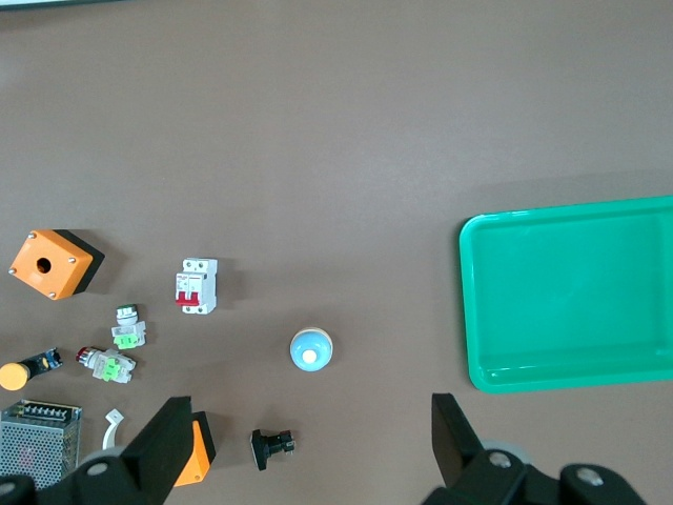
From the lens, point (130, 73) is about 60.1 centimeters away.
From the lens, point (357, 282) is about 61.7 centimeters away.
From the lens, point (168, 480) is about 12.9 centimeters away.
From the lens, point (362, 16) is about 58.3 centimeters away.
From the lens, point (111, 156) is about 61.3 centimeters away.
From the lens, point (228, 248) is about 61.9 centimeters away.
